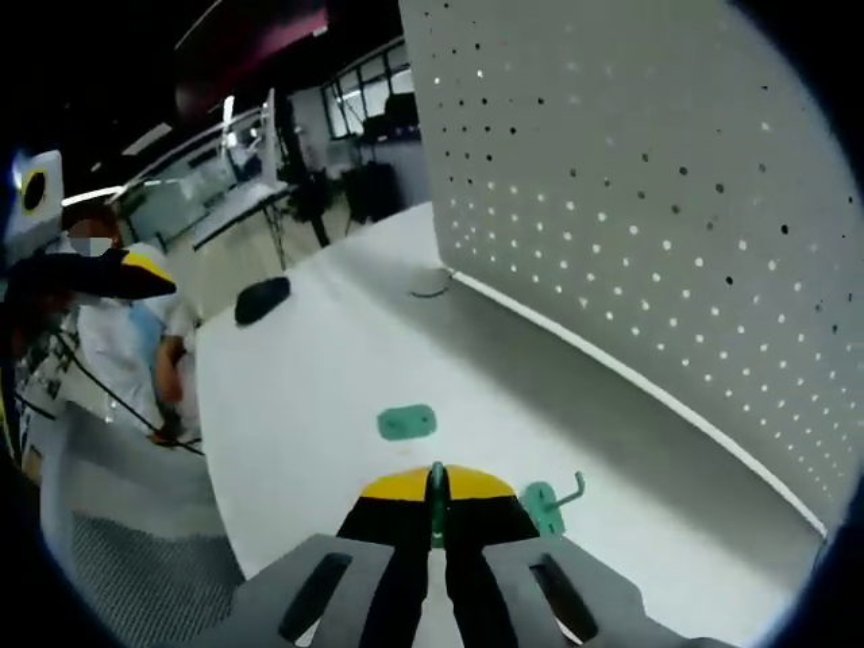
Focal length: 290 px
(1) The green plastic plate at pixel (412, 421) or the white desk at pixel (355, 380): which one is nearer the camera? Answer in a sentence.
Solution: Comparing how far the green plastic plate at pixel (412, 421) and the white desk at pixel (355, 380) are from the camera, the nearer is the green plastic plate.
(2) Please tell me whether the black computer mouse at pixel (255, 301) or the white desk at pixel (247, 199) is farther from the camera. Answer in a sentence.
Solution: Given the black computer mouse at pixel (255, 301) and the white desk at pixel (247, 199), the farther one from the lens is the white desk.
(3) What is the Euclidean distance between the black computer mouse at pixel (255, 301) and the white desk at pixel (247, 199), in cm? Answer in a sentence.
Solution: A string stretched from the black computer mouse at pixel (255, 301) to the white desk at pixel (247, 199) would measure 46.6 cm.
